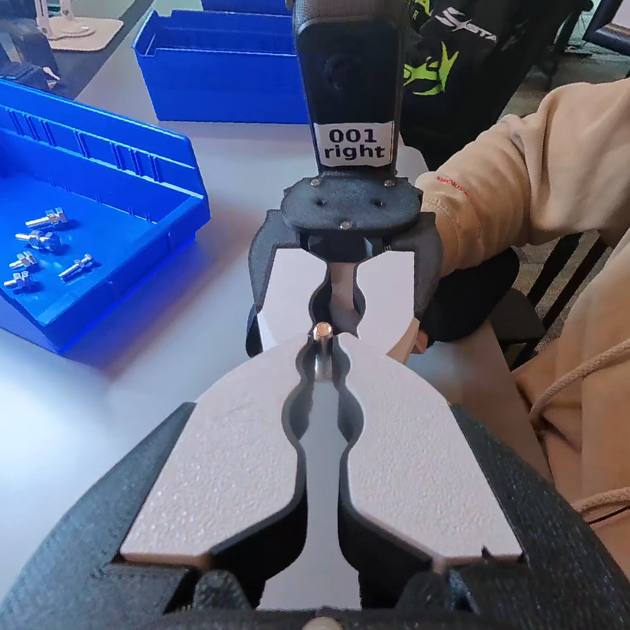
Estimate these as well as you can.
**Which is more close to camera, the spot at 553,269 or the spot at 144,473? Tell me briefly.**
Looks like the spot at 144,473.

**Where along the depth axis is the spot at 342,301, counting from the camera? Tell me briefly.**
Estimated at 22.5cm.

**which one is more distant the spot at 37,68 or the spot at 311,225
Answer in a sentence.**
The spot at 37,68 is further away.

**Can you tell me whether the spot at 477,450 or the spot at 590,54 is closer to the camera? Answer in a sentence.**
The nearer one is the spot at 477,450.

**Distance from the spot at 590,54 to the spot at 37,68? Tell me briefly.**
Somewhere around 427.4cm.

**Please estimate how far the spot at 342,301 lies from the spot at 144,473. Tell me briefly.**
~16.2cm

